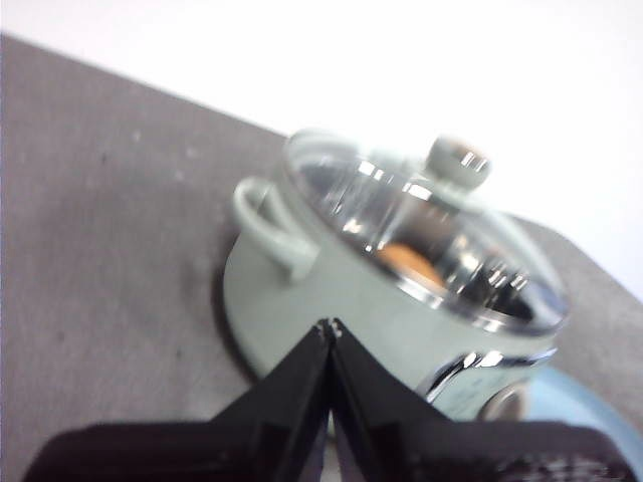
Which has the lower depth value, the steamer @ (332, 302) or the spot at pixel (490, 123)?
The steamer @ (332, 302) sits closer.
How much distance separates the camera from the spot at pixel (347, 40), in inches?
It's 29.5 in away.
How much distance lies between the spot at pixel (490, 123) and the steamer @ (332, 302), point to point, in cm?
77.6 cm
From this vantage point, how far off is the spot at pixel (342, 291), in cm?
Its depth is about 25.5 cm.
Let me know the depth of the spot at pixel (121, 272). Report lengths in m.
Depth: 0.351 m.
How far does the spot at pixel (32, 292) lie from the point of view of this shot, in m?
About 0.300 m from the camera.
